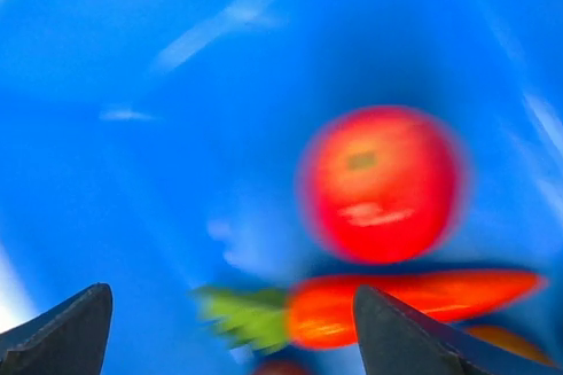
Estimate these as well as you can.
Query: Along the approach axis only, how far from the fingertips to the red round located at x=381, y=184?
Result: Approximately 7.3 cm.
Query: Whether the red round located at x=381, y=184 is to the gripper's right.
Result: Yep.
